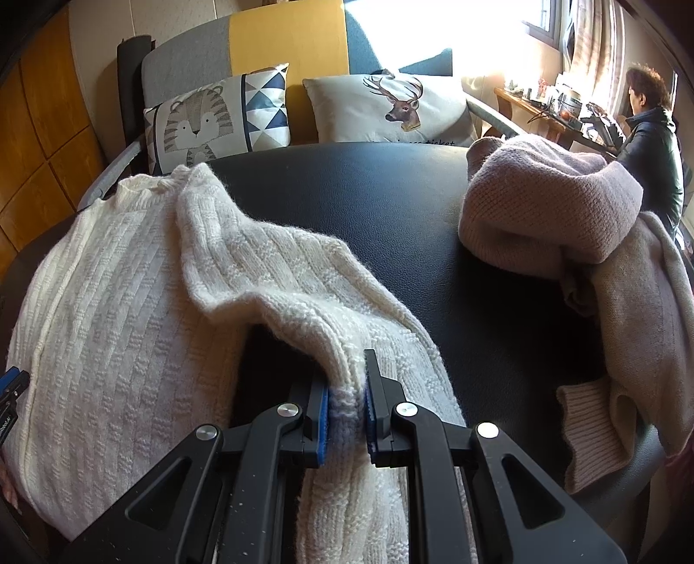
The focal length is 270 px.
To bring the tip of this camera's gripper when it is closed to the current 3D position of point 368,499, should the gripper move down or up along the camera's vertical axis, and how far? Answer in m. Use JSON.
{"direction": "down", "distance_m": 0.057}

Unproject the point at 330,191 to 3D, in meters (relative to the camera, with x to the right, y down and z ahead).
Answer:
(-0.013, -0.110, 0.283)

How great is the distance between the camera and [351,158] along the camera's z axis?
1.093ft

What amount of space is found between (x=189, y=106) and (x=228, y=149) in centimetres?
21.8

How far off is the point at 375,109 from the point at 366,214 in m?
0.551

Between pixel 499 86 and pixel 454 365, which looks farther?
pixel 499 86

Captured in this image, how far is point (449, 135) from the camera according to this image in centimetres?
65.0

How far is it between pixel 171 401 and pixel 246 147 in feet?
2.404

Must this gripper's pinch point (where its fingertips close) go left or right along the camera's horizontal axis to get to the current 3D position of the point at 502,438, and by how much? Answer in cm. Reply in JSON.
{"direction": "right", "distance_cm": 4.6}

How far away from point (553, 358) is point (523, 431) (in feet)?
0.226

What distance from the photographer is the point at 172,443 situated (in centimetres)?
12.4

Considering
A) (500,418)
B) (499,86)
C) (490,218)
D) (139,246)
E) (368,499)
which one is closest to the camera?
(368,499)

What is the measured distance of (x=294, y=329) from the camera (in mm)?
122

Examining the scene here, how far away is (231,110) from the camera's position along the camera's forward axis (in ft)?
1.947

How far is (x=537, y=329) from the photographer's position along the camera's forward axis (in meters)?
0.176

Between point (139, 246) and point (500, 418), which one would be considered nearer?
point (500, 418)

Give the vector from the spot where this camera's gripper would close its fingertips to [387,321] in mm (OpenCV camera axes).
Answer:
(28, -16, 41)

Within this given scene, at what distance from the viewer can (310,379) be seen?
3.92 inches

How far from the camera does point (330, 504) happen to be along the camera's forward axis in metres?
0.086

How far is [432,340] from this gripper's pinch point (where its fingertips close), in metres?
0.078

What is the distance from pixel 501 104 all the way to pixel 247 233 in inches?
54.08

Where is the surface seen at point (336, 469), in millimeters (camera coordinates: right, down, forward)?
(-2, 72, 90)

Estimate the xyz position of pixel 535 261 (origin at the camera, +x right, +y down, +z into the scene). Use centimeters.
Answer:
(16.9, -2.5, 18.8)

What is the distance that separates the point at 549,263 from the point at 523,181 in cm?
8.2

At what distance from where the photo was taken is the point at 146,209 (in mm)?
276

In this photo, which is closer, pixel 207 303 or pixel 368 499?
pixel 368 499

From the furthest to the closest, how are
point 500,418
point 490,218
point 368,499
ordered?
1. point 490,218
2. point 500,418
3. point 368,499
